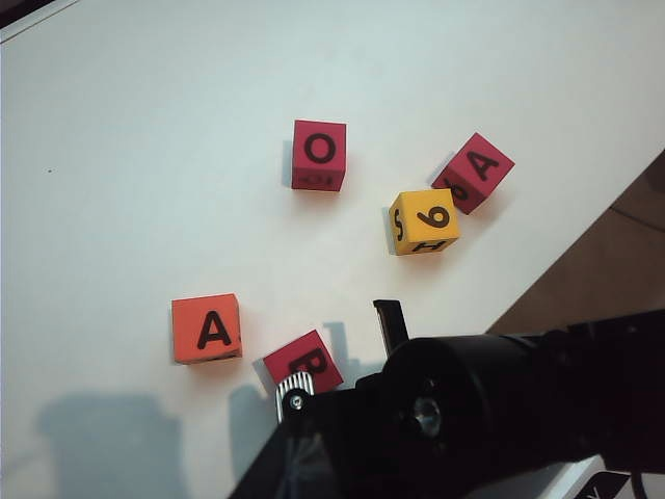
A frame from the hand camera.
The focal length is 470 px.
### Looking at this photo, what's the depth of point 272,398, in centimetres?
43.4 centimetres

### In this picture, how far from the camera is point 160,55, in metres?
0.512 metres

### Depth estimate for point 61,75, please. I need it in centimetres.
49.3 centimetres

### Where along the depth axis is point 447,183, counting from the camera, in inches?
19.0 inches

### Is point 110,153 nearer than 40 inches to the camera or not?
yes

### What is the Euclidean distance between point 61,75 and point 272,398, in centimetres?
39.6 centimetres

